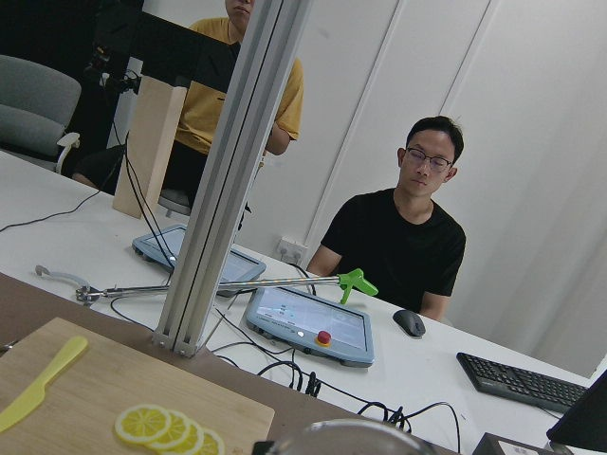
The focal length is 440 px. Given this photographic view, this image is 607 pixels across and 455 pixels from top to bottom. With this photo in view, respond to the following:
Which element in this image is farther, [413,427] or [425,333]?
[425,333]

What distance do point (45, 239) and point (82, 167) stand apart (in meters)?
0.495

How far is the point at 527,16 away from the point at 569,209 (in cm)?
103.4

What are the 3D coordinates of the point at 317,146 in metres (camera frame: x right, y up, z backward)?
(0.070, 0.446, -2.454)

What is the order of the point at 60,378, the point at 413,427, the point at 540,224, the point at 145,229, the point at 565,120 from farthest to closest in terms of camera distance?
the point at 540,224 → the point at 565,120 → the point at 145,229 → the point at 413,427 → the point at 60,378

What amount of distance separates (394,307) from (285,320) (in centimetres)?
46.7

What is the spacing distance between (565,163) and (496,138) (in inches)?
15.44

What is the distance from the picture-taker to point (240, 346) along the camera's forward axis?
0.889m

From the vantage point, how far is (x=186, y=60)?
3.752 feet

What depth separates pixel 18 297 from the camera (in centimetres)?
64.0

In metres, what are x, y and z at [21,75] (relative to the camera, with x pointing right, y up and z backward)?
(-1.438, 0.766, -2.216)

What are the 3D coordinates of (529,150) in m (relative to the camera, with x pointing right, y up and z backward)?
(1.202, 0.406, -2.342)

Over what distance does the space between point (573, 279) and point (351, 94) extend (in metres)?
1.466

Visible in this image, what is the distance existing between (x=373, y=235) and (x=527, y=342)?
136.5 centimetres

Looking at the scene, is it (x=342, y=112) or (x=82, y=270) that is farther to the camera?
(x=342, y=112)

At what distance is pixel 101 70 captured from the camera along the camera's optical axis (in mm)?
1213

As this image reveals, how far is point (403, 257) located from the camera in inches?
58.46

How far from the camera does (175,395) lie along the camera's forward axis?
1.803 feet

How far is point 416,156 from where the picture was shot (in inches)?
54.63

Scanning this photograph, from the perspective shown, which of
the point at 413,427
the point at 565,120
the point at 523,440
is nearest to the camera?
the point at 413,427

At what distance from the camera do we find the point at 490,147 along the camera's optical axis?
2.360 metres

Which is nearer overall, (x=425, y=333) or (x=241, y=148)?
(x=241, y=148)

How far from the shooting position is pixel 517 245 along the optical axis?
2.491m
